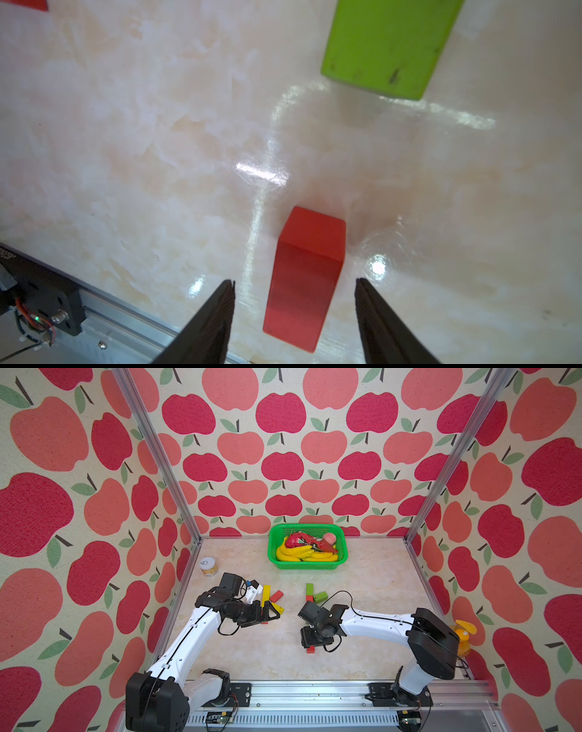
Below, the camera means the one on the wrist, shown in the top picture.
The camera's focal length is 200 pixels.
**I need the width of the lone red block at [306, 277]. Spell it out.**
One inch.

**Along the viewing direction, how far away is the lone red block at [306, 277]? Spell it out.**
Four inches.

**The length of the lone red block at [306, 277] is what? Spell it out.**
Three inches.

